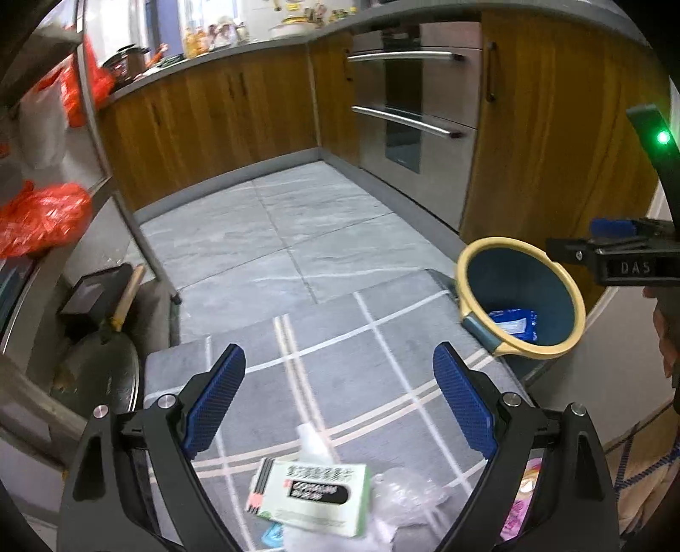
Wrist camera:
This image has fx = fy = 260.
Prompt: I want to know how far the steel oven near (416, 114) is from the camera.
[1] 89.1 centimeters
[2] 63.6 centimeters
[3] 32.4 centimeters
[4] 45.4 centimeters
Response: 2

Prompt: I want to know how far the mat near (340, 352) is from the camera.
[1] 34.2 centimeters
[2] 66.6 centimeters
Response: 1

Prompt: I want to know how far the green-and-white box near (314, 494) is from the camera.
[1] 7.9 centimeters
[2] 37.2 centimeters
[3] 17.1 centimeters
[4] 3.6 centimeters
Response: 3

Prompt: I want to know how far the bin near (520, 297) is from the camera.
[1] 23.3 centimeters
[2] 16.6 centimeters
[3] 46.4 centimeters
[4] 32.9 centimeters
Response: 3

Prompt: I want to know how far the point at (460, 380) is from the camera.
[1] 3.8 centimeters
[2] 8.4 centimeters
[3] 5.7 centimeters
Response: 2

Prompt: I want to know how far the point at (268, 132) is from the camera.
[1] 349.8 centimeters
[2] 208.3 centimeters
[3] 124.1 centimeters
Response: 3

